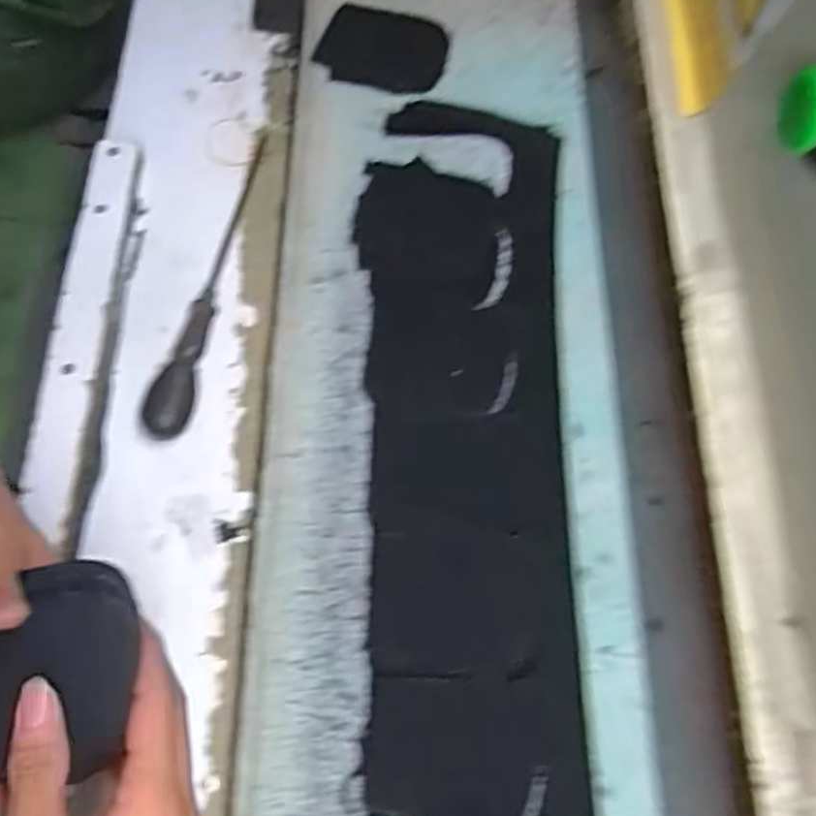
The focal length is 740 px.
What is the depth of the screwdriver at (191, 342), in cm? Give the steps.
Opposite edges: (263, 128), (158, 443)
Actual span across the view ~ 26.0 cm
Span in the image = sqrt((263 - 158)**2 + (443 - 128)**2) = 332 px
Distance = focal length * actual span / span in the image = 740 * 26.0 / 332 = 58.0 cm
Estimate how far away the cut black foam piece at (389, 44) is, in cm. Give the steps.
Opposite edges: (321, 35), (446, 65)
Actual span across the view ~ 11.3 cm
Span in the image = sqrt((446 - 321)**2 + (65 - 35)**2) = 129 px
Distance = focal length * actual span / span in the image = 740 * 11.3 / 129 = 64.8 cm
